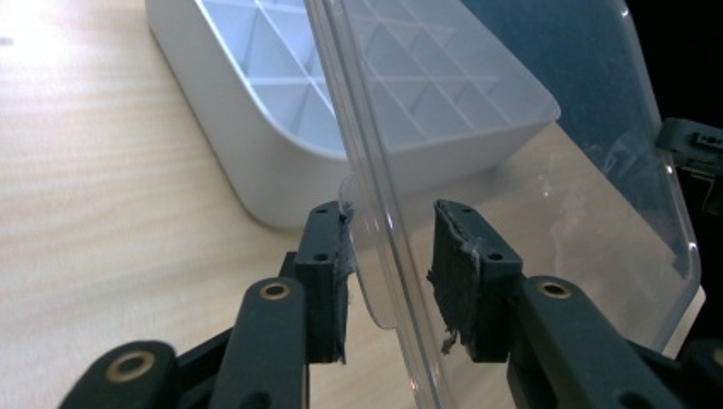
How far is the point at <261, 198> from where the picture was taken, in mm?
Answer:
207 millimetres.
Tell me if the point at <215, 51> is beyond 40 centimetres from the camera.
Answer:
Nope.
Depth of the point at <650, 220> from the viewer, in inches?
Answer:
9.7 inches.
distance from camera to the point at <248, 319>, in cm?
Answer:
6.2 centimetres.
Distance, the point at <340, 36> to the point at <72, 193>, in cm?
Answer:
17.1 centimetres.
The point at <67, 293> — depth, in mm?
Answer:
159 millimetres.
